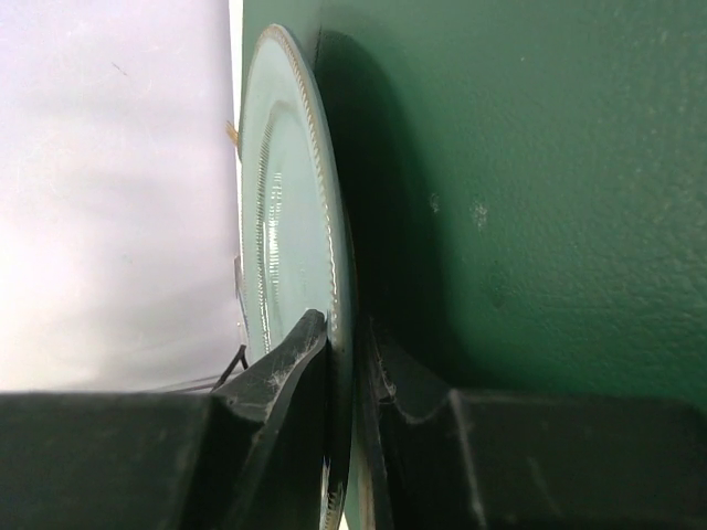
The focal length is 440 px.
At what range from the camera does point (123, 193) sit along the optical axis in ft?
1.920

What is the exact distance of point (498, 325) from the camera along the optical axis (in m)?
0.099

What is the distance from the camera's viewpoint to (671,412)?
3.2 centimetres

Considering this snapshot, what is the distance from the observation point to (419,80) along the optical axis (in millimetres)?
118

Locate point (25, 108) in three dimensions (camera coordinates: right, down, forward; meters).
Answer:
(-0.368, -0.173, 0.486)

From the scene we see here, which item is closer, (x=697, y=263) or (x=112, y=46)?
(x=697, y=263)

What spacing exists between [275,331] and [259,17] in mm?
233

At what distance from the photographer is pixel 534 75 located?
0.080 m

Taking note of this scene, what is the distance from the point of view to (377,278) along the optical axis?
0.165 m

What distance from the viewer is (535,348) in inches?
3.48

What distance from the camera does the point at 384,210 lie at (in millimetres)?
151

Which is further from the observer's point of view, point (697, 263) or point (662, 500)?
point (697, 263)

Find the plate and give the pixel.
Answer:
[289,221]

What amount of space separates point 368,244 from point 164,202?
1.730 ft

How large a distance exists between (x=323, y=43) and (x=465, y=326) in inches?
5.80

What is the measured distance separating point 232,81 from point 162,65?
0.265 ft

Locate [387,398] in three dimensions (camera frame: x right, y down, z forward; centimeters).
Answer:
(0.6, 2.3, 7.3)

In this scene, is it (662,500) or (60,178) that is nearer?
(662,500)
